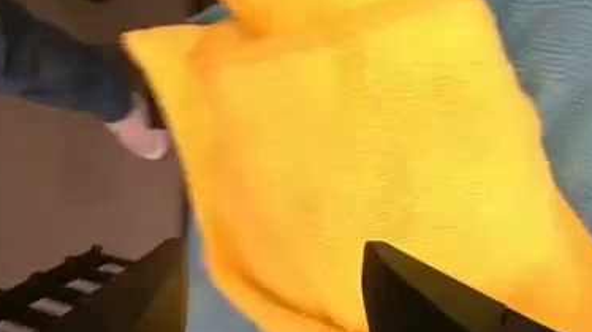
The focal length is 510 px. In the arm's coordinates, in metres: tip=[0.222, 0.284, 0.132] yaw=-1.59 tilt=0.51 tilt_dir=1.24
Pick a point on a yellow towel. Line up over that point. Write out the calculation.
Yellow towel: at (388, 152)
Spot straight below the gripper: (344, 204)
Error right in the image ~ 0.011 m
Error up in the image ~ 0.016 m
Image right, in the arm's axes = (cos(yaw), sin(yaw)) = (cos(-1.59), sin(-1.59)) = (-0.019, -1.000)
Image up, in the arm's axes = (-sin(yaw), cos(yaw)) = (1.000, -0.019)
Move = error right * image right + error up * image up = 0.011 * (-0.019, -1.000) + 0.016 * (1.000, -0.019) = (0.016, -0.011) m
New position = tip + move = (0.222, 0.284) + (0.016, -0.011) = (0.238, 0.273) m
Distance to move = sqrt(0.016**2 + (-0.011)**2) = 0.019 m
Lined up to begin with (within 0.02 m)? 0.019 < 0.02, so yes
